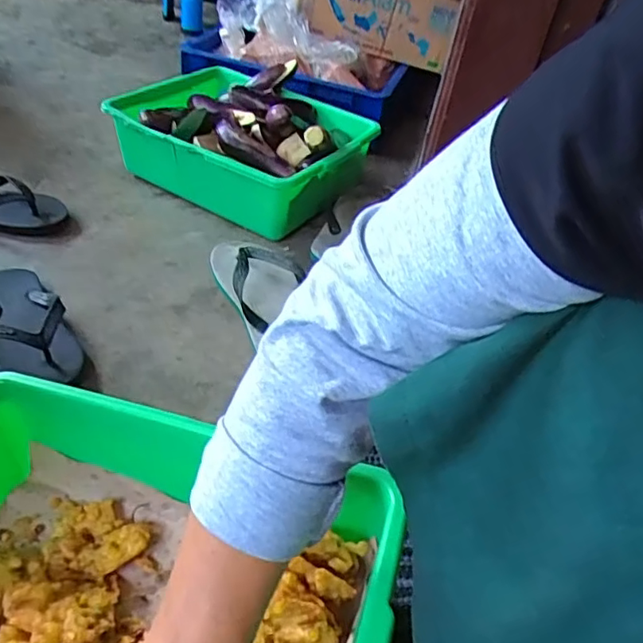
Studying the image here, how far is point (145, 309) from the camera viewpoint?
779 millimetres

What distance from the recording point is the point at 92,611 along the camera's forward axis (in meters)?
0.437

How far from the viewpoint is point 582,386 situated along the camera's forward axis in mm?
225

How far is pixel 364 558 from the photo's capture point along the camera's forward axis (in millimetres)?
451

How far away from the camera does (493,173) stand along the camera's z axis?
0.218 meters

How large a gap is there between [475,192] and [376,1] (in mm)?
1005

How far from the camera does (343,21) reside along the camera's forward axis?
3.661 feet

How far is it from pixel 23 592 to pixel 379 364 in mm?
341

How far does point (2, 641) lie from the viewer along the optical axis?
39.8 centimetres

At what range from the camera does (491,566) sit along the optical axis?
10.87 inches

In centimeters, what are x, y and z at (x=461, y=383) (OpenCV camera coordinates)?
(5.9, 2.6, 23.9)

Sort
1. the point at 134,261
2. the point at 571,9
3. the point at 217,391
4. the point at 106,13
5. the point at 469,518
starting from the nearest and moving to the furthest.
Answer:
1. the point at 469,518
2. the point at 571,9
3. the point at 217,391
4. the point at 134,261
5. the point at 106,13

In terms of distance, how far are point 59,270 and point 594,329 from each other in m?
0.765

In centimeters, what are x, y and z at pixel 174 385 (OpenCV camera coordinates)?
(-17.4, 7.6, 68.0)

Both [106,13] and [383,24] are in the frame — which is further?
[106,13]

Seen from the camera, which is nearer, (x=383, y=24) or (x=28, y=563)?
(x=28, y=563)

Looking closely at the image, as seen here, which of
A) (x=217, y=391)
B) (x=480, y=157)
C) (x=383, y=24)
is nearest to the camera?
(x=480, y=157)

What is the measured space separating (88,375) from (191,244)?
0.980ft

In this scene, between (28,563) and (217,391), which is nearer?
(28,563)

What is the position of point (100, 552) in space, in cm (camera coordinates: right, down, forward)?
(-18.9, 19.7, 49.1)

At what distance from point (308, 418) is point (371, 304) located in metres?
0.067

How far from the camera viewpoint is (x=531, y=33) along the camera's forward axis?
0.472 meters

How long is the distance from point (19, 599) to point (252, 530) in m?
0.251
